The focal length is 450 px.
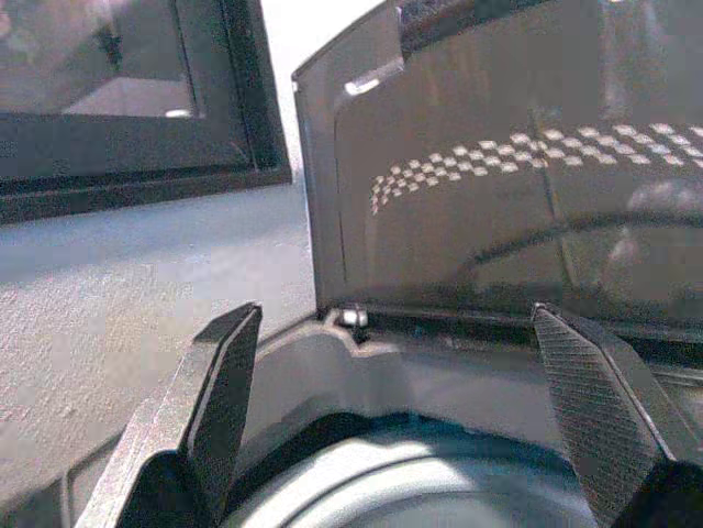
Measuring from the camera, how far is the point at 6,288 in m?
0.40

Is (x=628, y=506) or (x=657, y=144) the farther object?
(x=657, y=144)

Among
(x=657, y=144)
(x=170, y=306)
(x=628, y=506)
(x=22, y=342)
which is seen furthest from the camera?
(x=170, y=306)

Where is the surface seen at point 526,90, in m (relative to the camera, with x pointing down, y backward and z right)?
(-0.114, -0.300, 0.118)

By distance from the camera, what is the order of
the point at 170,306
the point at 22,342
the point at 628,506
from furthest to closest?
1. the point at 170,306
2. the point at 22,342
3. the point at 628,506

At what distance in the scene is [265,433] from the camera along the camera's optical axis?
1.326 feet

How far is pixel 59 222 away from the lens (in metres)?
0.43

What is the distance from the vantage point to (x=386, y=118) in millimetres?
380

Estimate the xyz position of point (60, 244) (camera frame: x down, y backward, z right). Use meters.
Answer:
(-0.014, -0.432, -0.284)

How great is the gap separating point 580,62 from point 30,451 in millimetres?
551

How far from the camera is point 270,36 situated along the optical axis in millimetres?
620

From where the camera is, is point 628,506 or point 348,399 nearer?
point 628,506

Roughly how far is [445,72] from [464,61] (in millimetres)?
16

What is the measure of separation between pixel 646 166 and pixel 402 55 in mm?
194

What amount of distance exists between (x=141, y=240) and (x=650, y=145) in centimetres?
47.1

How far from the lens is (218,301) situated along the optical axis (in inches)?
21.93

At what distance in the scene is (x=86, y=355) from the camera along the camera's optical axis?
0.45 metres

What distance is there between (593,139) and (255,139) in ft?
1.45

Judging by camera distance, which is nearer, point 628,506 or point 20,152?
point 628,506

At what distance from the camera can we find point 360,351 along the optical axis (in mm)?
416

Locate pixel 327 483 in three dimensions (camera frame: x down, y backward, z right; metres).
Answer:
(0.203, -0.403, -0.022)

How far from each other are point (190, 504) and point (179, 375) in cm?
2.1

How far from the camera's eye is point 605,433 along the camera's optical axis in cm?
8.0
